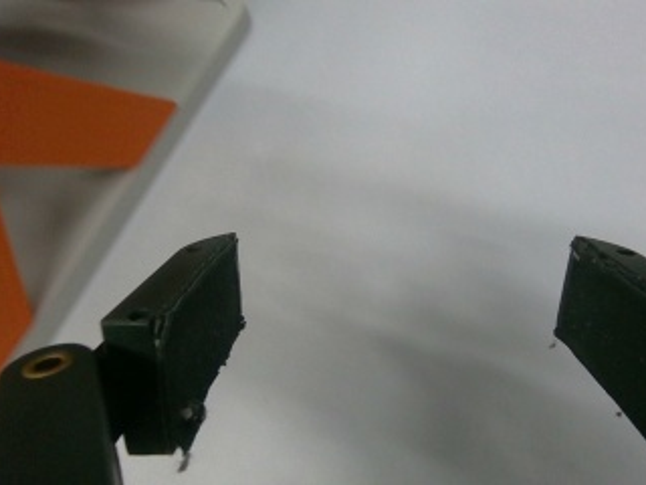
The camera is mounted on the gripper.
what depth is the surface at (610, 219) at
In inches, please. Roughly 6.4 inches.
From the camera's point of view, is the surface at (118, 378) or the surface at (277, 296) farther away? The surface at (277, 296).
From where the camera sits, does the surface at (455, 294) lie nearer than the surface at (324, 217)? Yes.
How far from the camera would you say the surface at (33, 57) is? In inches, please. Roughly 9.9 inches.
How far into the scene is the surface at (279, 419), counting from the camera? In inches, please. Roughly 6.0 inches.
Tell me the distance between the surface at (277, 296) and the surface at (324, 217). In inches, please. Roughly 1.5 inches.
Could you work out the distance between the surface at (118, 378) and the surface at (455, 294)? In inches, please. Roughly 4.8 inches.
